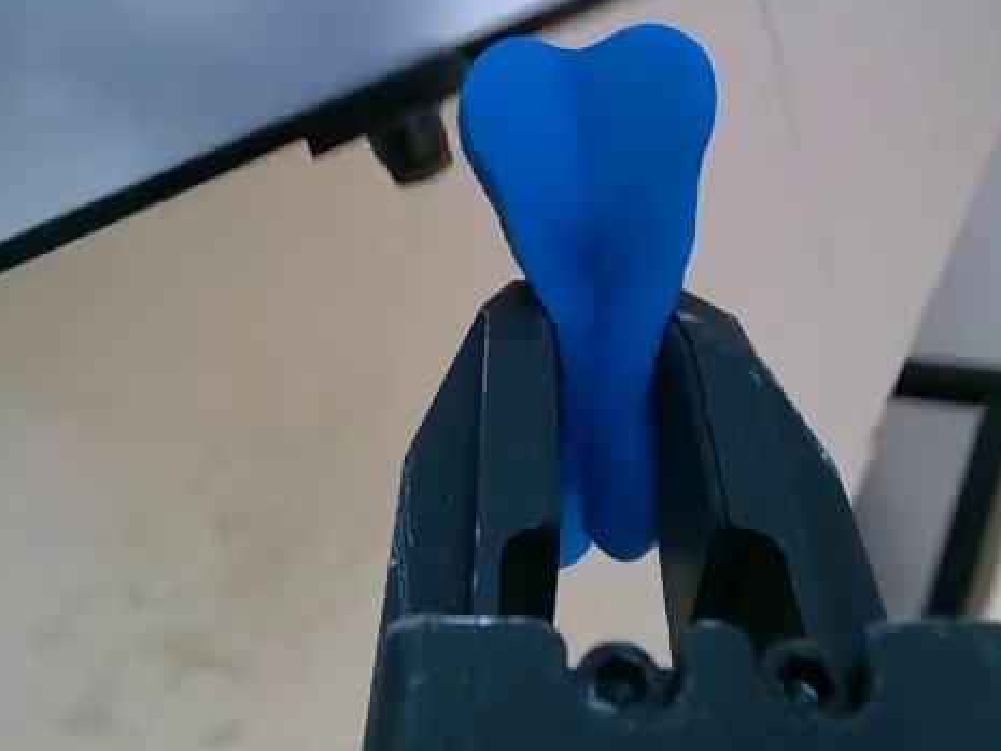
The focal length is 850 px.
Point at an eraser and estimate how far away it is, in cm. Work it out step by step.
Position in the image: (590, 233)
Opposite edges: (583, 48), (629, 560)
Size in pixels = sqrt((629 - 583)^2 + (560 - 48)^2) = 514 px
Actual size ≈ 6.5 cm
Depth = focal length * actual size / size in pixels = 850 * 6.5 / 514 = 10.7 cm
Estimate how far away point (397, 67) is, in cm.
16.8
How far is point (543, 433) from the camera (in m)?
0.085
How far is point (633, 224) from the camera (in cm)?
10.5
